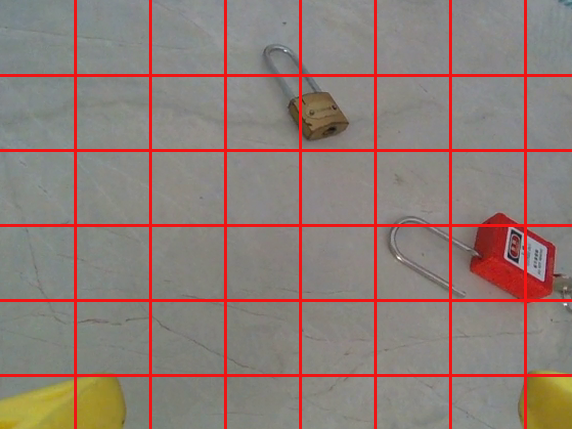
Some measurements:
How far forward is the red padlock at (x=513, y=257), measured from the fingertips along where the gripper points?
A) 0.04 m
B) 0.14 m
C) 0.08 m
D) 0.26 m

B)

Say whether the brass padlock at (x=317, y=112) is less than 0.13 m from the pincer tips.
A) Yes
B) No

B)

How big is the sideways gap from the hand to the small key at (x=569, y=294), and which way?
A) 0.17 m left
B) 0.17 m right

B)

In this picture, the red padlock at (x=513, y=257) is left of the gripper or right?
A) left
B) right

B)

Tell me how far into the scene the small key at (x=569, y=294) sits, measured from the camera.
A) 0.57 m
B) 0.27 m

B)

